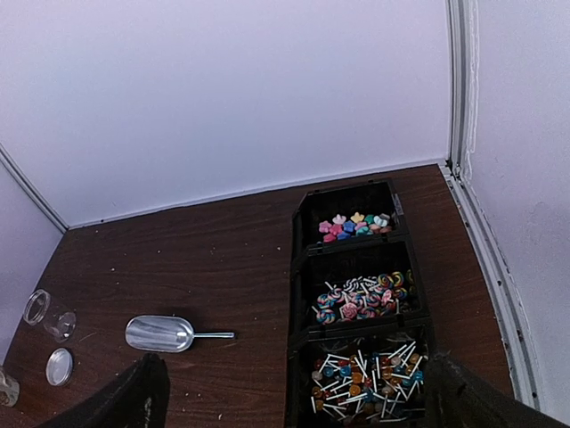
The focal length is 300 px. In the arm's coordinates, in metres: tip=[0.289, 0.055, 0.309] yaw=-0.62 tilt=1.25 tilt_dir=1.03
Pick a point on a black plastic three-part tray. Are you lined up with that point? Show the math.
Black plastic three-part tray: at (335, 262)
Going straight down, the gripper lands: below the picture
Error right in the picture ≈ -0.003 m
Error up in the picture ≈ 0.226 m
Picture right, in the arm's axes = (cos(yaw), sin(yaw)) = (cos(-0.62), sin(-0.62)) = (0.814, -0.581)
Picture up, in the arm's axes = (-sin(yaw), cos(yaw)) = (0.581, 0.814)
Move = error right × picture right + error up × picture up = -0.003 × (0.814, -0.581) + 0.226 × (0.581, 0.814) = (0.129, 0.186) m
New position = tip + move = (0.289, 0.055) + (0.129, 0.186) = (0.418, 0.241) m
Distance to move = √(0.129² + 0.186²) = 0.226 m
Lined up (within 0.02 m)? 0.226 ≥ 0.02, so no
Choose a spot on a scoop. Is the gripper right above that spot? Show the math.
Scoop: at (155, 333)
Going straight down, the gripper lands: below the picture
Error right in the picture ≈ -0.295 m
Error up in the picture ≈ 0.150 m
Picture right, in the arm's axes = (cos(yaw), sin(yaw)) = (cos(-0.62), sin(-0.62)) = (0.814, -0.581)
Picture up, in the arm's axes = (-sin(yaw), cos(yaw)) = (0.581, 0.814)
Move = error right × picture right + error up × picture up = -0.295 × (0.814, -0.581) + 0.150 × (0.581, 0.814) = (-0.153, 0.293) m
New position = tip + move = (0.289, 0.055) + (-0.153, 0.293) = (0.136, 0.348) m
Distance to move = √((-0.153)² + 0.293²) = 0.331 m
Lined up (within 0.02 m)? 0.331 ≥ 0.02, so no
